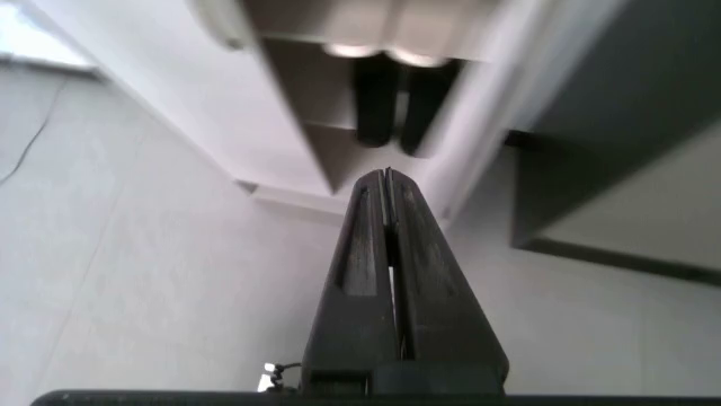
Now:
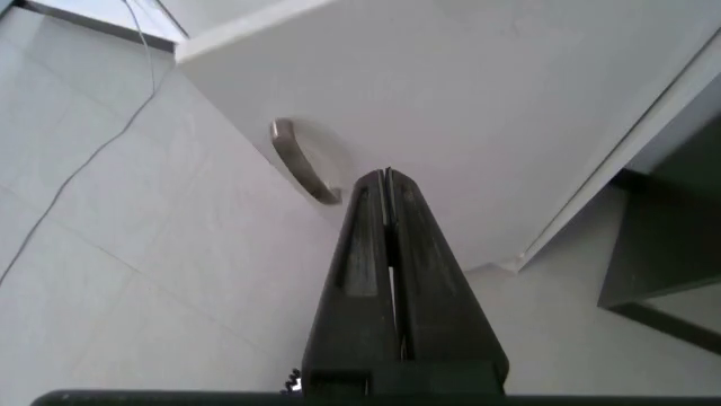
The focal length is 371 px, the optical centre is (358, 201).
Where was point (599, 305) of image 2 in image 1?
[512, 246]
